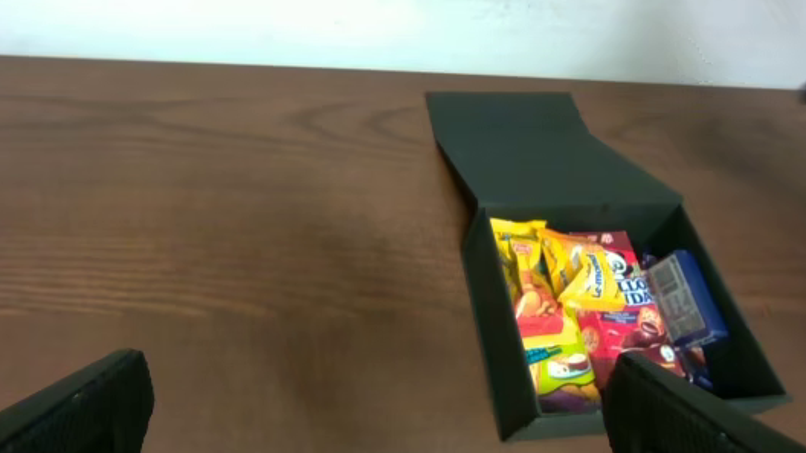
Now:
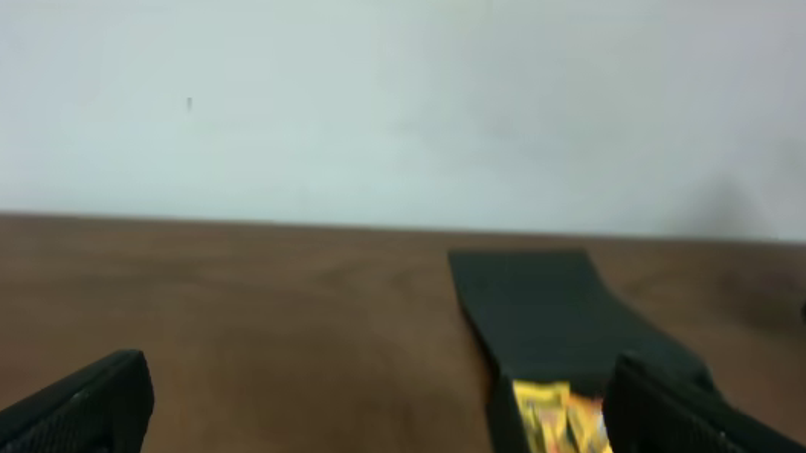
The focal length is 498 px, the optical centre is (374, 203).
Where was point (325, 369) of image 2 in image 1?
[298, 211]
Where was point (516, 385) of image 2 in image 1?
[493, 222]
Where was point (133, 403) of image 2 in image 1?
on the gripper
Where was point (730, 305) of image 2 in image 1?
[705, 149]
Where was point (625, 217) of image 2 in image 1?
[610, 60]
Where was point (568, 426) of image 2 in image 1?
[542, 257]
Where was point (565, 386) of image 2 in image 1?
[542, 223]
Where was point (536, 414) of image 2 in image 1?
[511, 245]
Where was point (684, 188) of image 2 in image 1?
[676, 28]
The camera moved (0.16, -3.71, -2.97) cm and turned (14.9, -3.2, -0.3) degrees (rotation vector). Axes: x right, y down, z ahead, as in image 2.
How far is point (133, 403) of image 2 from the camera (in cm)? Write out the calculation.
Same point in image 1: it moves with the camera, so can't triangulate
Depth ≈ 9.0 cm
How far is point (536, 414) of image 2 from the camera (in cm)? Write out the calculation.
Same point in image 1: (511, 245)
Lens distortion: small
With the camera's turn undone = (511, 245) rotated by (-14.9, 3.2, 0.3) degrees = (550, 384)
Shift in y = 384 − 414 = -30 px
Pixels from centre = 384 − 203 = 181 px
Depth = (focal length × move down − pixels from centre × move ahead) ÷ shift = (498 × (-3.71) − 181 × (-2.97)) ÷ (-30) = (-1847.58 − (-537.57)) ÷ (-30) = -1310.01 ÷ (-30) = 43.7 cm
